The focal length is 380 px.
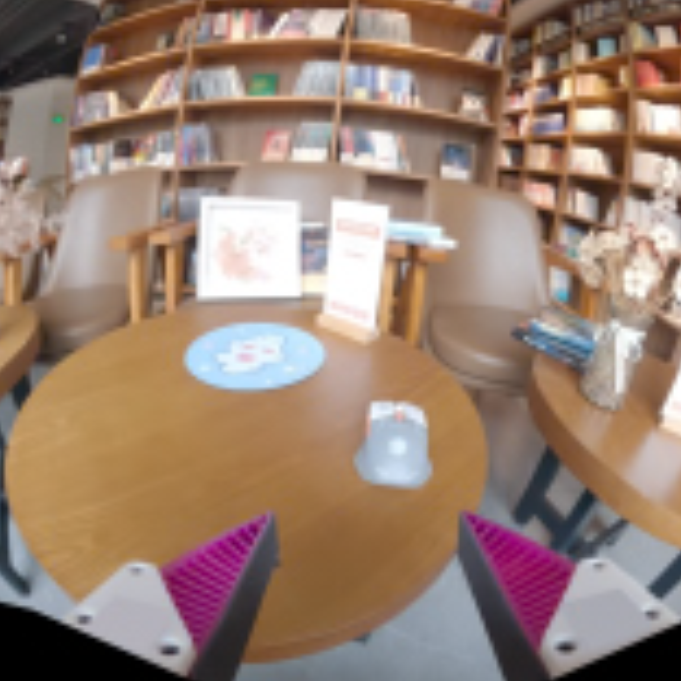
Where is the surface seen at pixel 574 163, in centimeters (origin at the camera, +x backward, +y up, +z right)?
(-238.2, 147.0, 180.7)

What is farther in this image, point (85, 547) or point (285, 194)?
point (285, 194)

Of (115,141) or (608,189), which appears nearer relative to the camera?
(115,141)

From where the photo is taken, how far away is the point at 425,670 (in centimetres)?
51.7

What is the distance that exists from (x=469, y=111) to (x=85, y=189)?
1928mm

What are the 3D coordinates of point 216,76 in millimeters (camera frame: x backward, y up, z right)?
(-1613, 1451, -704)

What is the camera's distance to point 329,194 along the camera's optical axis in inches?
46.13

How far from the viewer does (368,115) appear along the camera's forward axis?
1.941 meters

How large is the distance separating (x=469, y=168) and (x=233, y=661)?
231.0 centimetres

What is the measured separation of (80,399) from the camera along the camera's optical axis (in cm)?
39.5

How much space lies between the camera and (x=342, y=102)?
171.4 cm

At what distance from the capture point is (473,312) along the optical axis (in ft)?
3.663

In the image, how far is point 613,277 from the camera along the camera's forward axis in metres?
0.421

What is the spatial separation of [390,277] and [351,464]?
2.211ft

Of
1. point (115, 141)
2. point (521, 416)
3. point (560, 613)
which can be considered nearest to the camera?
point (560, 613)

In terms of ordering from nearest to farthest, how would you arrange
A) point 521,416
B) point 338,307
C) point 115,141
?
point 338,307
point 521,416
point 115,141

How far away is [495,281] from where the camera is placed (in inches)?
47.29

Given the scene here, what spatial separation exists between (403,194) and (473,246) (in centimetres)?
111.8

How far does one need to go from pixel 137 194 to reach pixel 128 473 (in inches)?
45.78

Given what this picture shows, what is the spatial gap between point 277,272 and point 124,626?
40.61 inches

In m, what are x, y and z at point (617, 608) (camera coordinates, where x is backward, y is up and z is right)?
(-0.056, -0.065, 0.067)

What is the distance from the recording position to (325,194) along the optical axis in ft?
3.843

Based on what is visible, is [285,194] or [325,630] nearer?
[325,630]
